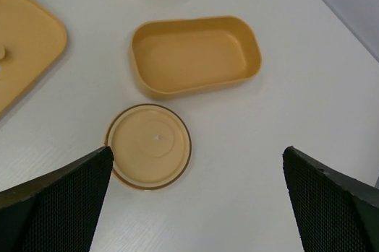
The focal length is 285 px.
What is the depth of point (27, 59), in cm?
33.9
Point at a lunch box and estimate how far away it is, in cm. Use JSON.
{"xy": [196, 78], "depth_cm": 41.9}
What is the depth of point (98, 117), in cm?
35.8
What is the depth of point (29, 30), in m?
0.347
